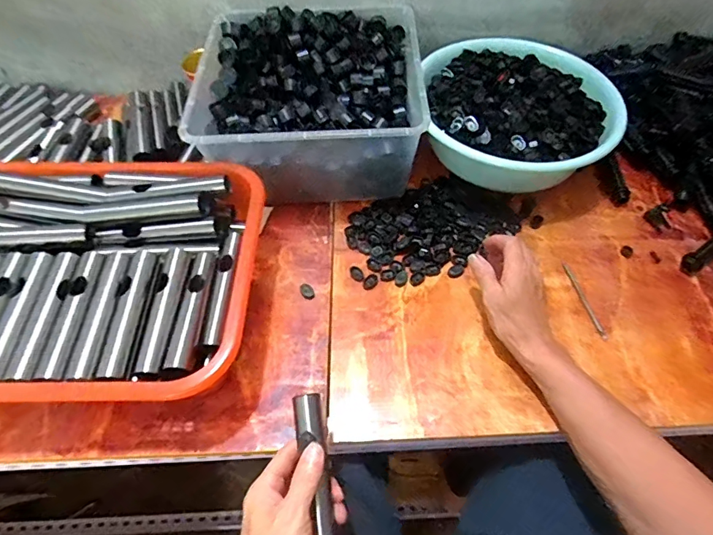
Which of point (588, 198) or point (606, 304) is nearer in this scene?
point (606, 304)

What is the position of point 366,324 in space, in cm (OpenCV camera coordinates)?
(1.4, 7.0, 55.7)

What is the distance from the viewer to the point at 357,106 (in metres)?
0.637

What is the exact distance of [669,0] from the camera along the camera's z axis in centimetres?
80.3

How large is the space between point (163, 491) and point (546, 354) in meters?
0.836

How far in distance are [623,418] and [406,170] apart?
0.368 meters

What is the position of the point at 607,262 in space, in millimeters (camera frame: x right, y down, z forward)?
(333, -6, 585)

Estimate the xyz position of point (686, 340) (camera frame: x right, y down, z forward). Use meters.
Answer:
(0.391, 0.086, 0.515)

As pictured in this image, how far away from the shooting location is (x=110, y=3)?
70.6cm

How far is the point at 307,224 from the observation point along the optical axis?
0.651 metres

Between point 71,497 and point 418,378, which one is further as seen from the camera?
point 71,497

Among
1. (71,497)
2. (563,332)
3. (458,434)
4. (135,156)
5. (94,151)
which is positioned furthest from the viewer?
(71,497)

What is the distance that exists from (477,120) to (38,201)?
54.5 centimetres

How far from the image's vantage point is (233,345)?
18.49 inches

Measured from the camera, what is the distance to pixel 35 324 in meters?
0.472

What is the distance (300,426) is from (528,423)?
24.4 centimetres

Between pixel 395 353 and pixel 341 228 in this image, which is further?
pixel 341 228

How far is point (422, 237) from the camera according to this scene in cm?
61.9

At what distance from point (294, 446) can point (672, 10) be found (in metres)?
0.995

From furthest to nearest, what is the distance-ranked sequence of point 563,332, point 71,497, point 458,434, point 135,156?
1. point 71,497
2. point 135,156
3. point 563,332
4. point 458,434

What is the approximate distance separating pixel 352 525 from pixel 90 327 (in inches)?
13.32

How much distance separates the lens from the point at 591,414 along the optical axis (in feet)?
1.428

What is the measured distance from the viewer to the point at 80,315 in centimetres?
47.1
